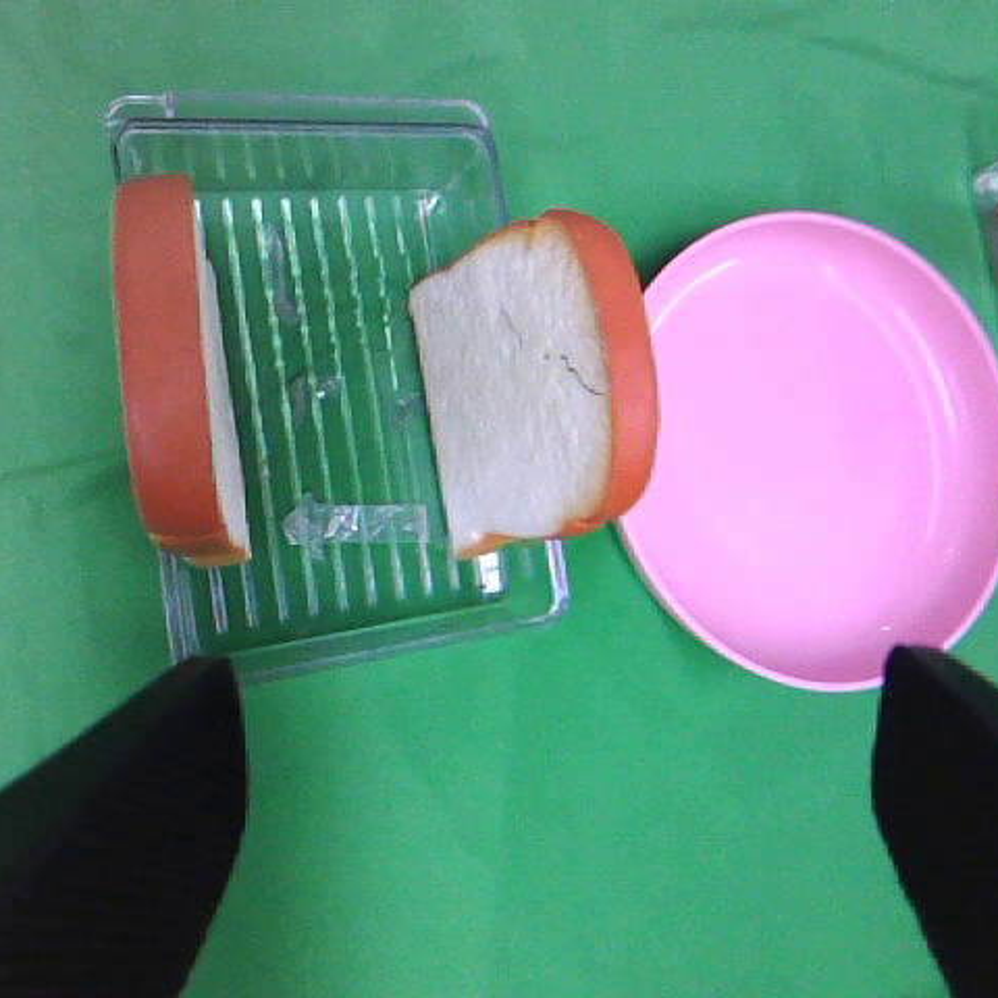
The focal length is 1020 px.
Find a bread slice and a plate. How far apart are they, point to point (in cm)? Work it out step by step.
Bread slice: at (535, 352), depth ≈ 32.4 cm
Plate: at (826, 510), depth ≈ 46.7 cm
Offset across the image ≈ 14.2 cm
Depth offset = 46.7 - 32.4 = 14.3 cm
Straight-line distance = √(offset across the image² + depth offset²) = √(14.2² + 14.3²) = 20.2 cm
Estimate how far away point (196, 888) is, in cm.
10.6
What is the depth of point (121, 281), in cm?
24.6
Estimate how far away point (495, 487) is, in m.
0.36
